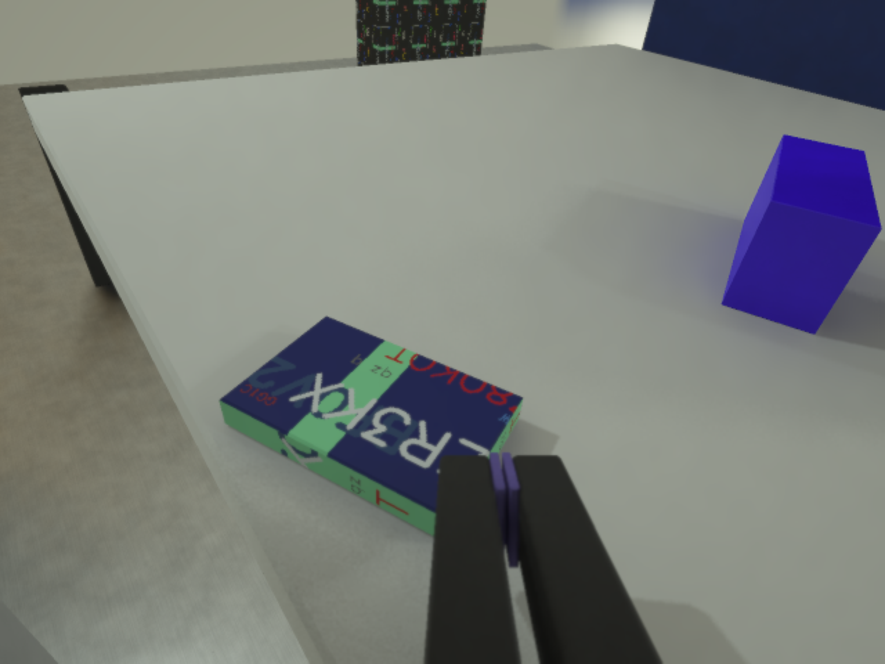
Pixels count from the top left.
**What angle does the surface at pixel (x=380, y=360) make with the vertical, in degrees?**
roughly 90°

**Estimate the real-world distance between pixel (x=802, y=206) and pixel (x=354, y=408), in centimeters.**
roughly 18.9 cm

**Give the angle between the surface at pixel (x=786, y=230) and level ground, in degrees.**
roughly 90°

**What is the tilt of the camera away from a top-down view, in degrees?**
roughly 52°

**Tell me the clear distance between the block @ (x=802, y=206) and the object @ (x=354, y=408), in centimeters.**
roughly 12.8 cm

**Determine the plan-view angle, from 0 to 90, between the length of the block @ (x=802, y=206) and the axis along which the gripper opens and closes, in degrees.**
roughly 61°

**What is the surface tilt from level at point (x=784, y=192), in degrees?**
roughly 0°

